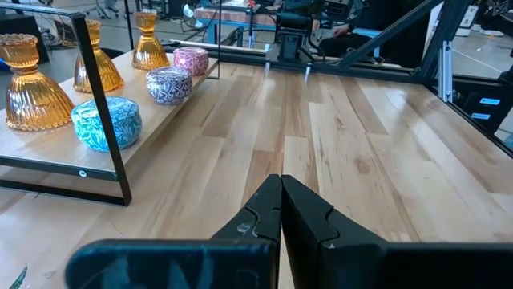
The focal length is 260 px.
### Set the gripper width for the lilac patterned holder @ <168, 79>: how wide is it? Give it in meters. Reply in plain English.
To fit around the lilac patterned holder @ <168, 79>, the fingers should spread 0.060 meters.

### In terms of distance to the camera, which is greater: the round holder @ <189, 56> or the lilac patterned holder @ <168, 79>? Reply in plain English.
In this photo, of the round holder @ <189, 56> and the lilac patterned holder @ <168, 79>, the more distant one is the round holder.

